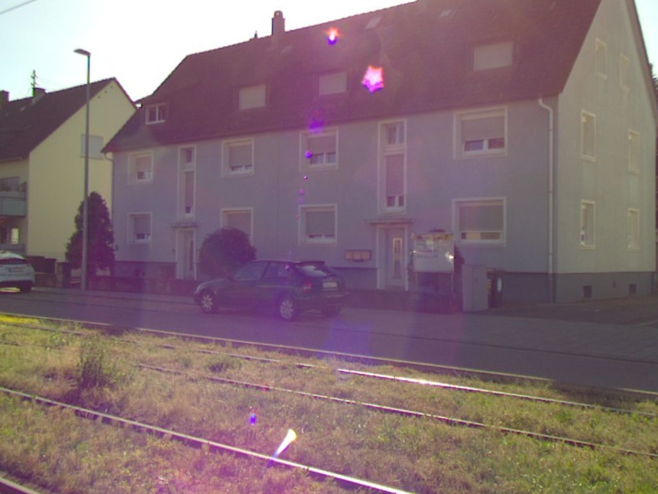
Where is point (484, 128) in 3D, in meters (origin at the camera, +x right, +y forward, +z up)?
(4.96, 24.76, 3.72)

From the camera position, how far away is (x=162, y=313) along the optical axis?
63.2 ft

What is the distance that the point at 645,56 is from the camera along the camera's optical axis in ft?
94.9

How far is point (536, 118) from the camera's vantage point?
918 inches

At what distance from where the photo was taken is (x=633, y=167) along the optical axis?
95.5 ft

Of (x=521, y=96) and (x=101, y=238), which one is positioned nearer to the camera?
(x=521, y=96)

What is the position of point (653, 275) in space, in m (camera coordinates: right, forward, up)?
(12.46, 30.19, -1.04)

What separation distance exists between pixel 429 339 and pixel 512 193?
1048 cm

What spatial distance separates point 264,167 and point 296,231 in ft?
10.0

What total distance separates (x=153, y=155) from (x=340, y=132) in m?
10.8

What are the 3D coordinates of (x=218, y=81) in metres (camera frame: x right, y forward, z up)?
(-5.29, 36.09, 7.73)

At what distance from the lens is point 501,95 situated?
78.0ft

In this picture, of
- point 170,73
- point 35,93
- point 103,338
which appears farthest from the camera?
point 35,93

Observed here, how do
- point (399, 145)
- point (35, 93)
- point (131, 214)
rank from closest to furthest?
point (399, 145) < point (131, 214) < point (35, 93)

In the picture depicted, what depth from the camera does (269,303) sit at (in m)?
17.2

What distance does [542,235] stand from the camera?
76.1 feet

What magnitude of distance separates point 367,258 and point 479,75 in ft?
23.4

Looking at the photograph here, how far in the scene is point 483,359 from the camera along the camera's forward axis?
37.8 feet

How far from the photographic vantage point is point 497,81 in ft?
80.5

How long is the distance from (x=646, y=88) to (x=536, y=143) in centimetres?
919

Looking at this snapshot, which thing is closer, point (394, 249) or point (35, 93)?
point (394, 249)

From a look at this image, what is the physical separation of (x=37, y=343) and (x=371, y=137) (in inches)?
695

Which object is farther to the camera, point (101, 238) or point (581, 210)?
point (101, 238)
